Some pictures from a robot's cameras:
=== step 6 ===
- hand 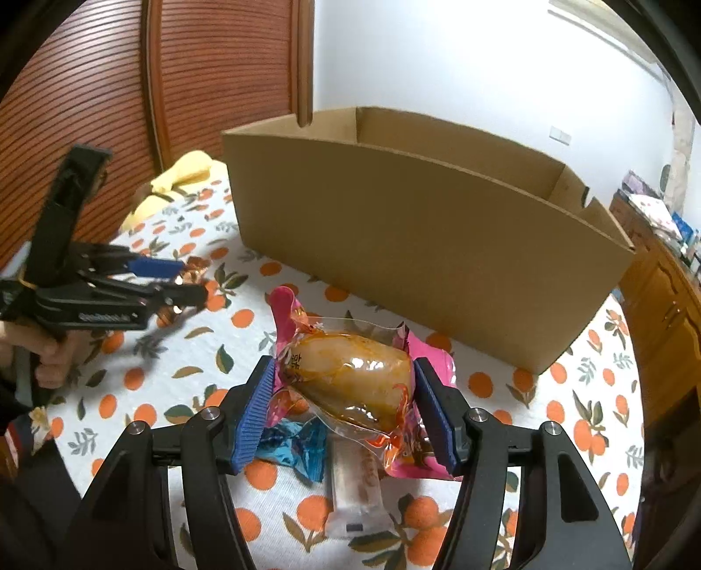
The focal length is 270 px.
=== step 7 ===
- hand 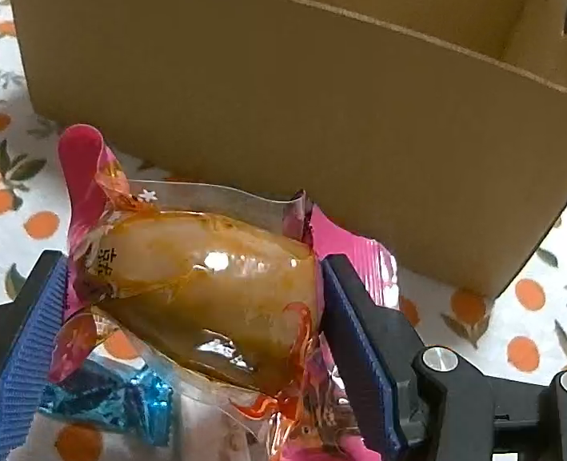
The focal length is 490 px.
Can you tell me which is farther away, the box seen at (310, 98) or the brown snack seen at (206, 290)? the box
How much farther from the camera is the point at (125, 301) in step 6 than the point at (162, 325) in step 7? 28 mm
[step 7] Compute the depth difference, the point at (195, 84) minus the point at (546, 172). 37 mm
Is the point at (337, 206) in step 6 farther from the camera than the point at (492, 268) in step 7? nope
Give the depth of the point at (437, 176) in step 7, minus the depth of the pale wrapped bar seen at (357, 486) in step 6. 91 mm
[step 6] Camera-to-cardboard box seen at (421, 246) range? 153 mm
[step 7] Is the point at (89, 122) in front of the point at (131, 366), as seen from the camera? nope
